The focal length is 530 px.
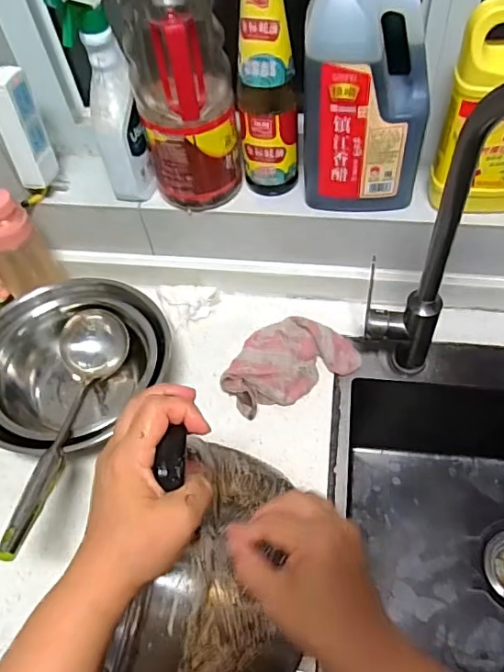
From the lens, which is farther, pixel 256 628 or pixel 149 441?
pixel 256 628

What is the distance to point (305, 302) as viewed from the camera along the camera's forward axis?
768mm

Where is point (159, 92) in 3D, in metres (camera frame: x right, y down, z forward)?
(-0.098, -0.259, 0.597)

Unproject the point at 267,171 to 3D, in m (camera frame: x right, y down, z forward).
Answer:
(0.021, -0.203, 0.678)

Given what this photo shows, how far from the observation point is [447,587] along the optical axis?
707mm

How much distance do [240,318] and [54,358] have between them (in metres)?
0.256

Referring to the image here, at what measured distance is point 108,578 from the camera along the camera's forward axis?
282 millimetres

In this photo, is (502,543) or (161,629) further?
(502,543)

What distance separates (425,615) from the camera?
68.9 centimetres

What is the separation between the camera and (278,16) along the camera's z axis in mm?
556

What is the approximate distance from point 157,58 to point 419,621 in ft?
2.509

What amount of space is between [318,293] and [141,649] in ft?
1.810

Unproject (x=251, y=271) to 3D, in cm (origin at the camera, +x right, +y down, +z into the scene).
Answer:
(0.0, -9.1, 77.8)

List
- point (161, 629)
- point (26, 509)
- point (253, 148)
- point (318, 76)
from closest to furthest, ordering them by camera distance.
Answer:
1. point (161, 629)
2. point (26, 509)
3. point (318, 76)
4. point (253, 148)

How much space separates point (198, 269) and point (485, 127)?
0.454 metres

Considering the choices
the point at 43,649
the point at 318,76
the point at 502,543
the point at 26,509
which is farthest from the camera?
the point at 502,543

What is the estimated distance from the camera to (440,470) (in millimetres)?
809

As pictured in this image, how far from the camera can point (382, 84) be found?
1.832 feet

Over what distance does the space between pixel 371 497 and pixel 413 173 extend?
470 mm

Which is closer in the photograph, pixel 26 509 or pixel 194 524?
pixel 194 524

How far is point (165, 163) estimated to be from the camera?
2.130 feet

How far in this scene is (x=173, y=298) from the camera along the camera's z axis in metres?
0.759

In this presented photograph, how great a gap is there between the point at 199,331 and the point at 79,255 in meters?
0.200
